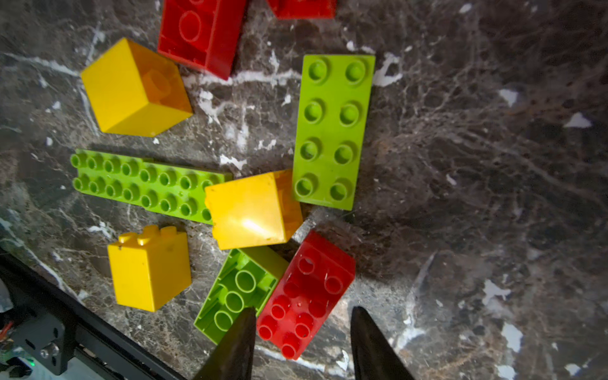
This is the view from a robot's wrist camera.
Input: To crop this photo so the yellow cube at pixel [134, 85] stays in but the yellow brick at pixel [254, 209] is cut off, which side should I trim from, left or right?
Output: right
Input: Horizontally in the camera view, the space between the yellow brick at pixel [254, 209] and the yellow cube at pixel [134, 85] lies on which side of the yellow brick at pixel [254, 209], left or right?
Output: left
